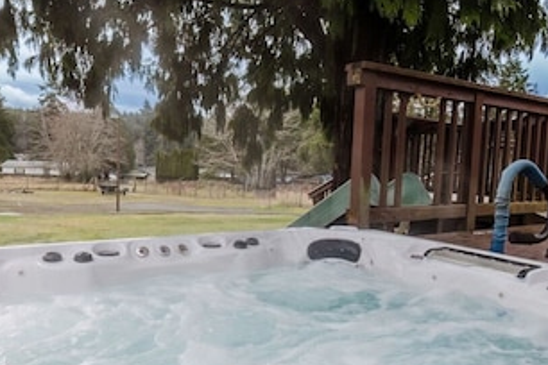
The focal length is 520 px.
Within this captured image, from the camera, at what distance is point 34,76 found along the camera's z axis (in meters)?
5.85

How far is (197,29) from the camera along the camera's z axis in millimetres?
5609

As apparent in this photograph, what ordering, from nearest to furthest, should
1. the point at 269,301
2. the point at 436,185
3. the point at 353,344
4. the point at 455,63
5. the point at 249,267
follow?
1. the point at 353,344
2. the point at 269,301
3. the point at 249,267
4. the point at 436,185
5. the point at 455,63

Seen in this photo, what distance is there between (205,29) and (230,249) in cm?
346

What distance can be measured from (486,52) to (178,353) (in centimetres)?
430

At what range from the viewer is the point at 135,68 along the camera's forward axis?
5619 mm

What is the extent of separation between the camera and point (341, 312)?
2.20m

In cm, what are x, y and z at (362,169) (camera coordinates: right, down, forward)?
(54, -7, 304)

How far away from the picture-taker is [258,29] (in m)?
5.61

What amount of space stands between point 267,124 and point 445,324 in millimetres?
4154

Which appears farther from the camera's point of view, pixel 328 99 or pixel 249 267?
pixel 328 99

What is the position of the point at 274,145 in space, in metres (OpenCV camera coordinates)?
(0.06, -0.42, 6.30)

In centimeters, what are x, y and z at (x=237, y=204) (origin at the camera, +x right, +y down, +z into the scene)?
(-55, 40, 903)

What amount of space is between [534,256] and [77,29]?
173 inches

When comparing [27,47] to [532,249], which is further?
[27,47]

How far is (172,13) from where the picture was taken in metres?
5.03

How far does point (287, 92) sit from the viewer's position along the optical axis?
5.56 metres

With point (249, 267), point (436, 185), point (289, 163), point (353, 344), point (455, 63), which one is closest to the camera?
point (353, 344)

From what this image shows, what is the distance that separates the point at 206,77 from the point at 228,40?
0.46 metres

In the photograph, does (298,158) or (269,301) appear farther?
(298,158)

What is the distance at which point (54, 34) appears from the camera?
17.4 ft

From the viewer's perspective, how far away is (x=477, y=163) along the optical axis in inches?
139

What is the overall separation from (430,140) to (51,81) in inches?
152
